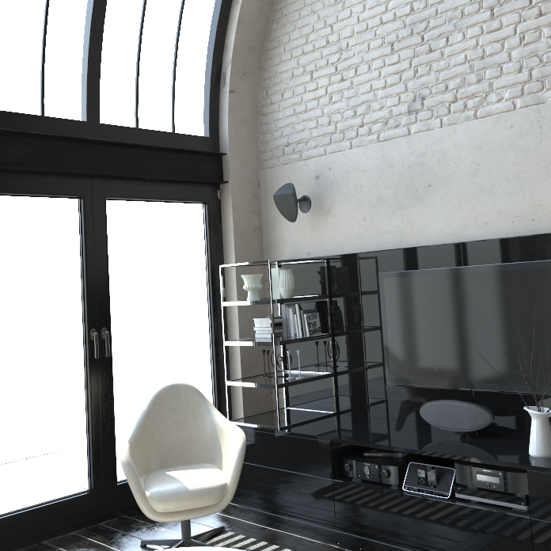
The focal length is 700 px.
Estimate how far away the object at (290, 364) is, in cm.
508.6
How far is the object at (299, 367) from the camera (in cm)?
506.8
